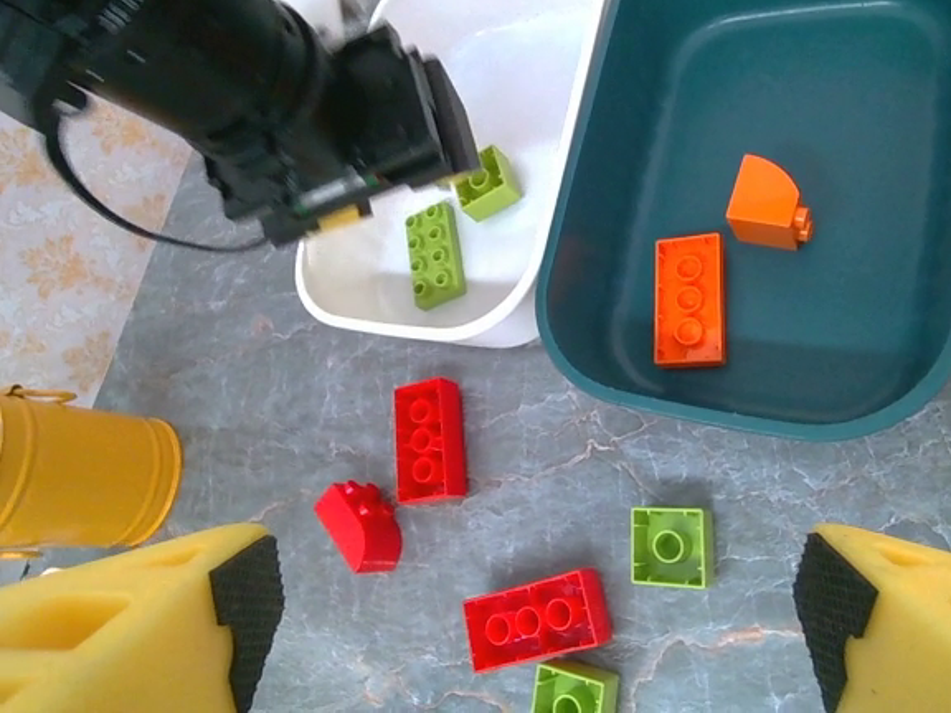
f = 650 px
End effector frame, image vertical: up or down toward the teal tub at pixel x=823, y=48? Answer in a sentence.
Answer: Aiming the end effector at the teal tub at pixel x=823, y=48 requires, in the camera image, a move up.
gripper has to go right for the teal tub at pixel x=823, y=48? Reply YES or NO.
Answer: YES
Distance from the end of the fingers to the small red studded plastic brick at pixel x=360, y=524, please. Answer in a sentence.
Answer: The small red studded plastic brick at pixel x=360, y=524 lies roughly 27.1 centimeters from the fingertips.
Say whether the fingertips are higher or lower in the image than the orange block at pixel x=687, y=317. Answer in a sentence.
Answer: The fingertips are lower in the image.
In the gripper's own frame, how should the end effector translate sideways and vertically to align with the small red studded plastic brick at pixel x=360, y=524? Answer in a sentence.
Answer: The sideways and vertical offset from the gripper's axis to the small red studded plastic brick at pixel x=360, y=524 is 9.2 centimeters left and 17.5 centimeters down.
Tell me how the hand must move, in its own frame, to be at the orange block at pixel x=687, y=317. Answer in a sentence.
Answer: In the gripper frame, the offset from the fingertips to the orange block at pixel x=687, y=317 is 7.2 centimeters right, 6.4 centimeters down and 20.6 centimeters forward.
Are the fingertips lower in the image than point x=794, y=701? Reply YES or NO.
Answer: NO.
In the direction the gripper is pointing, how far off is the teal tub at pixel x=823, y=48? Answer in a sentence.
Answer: To be level with the teal tub at pixel x=823, y=48, the gripper must still advance 28.9 centimeters.
